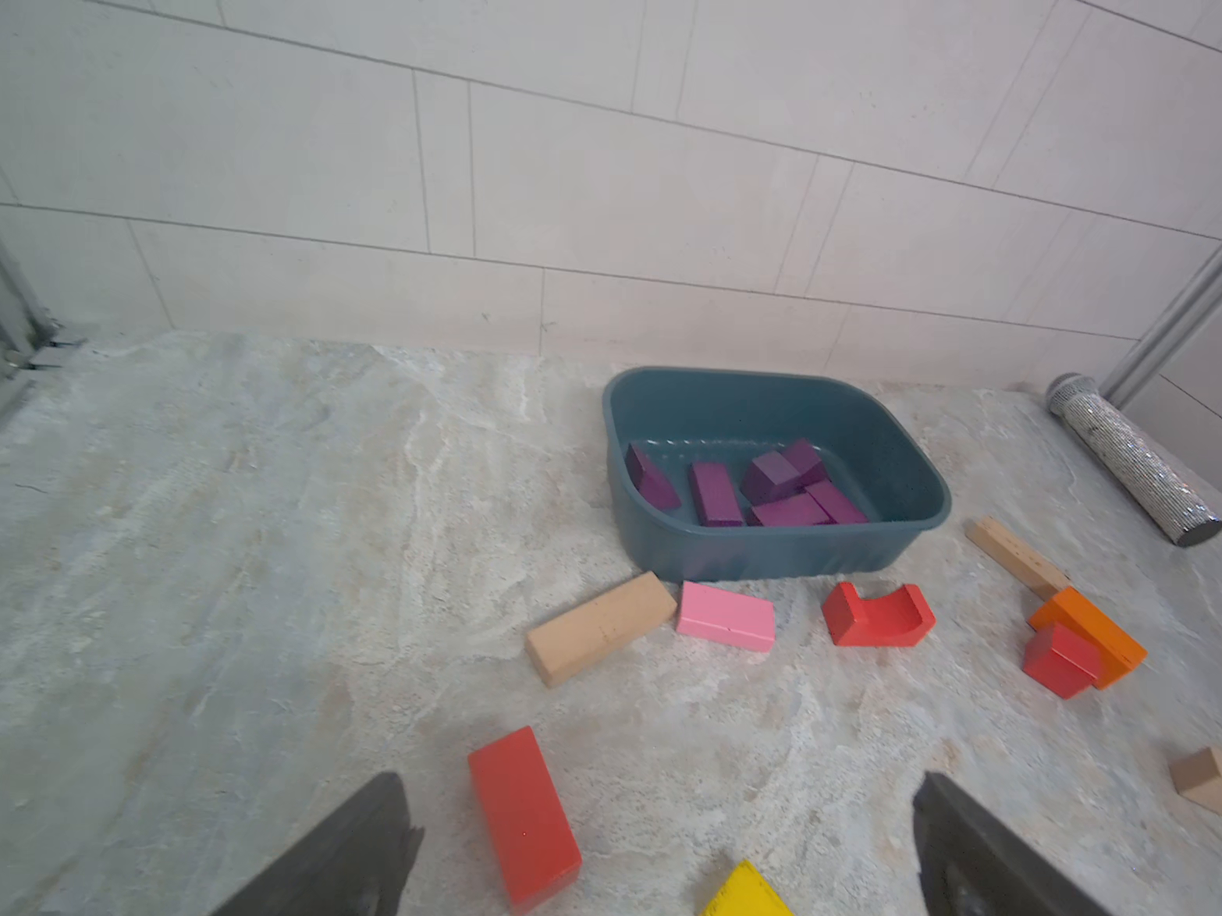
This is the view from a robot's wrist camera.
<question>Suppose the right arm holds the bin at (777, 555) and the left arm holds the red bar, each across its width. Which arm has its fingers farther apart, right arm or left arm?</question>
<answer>right arm</answer>
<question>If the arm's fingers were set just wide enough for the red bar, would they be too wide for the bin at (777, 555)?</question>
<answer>no</answer>
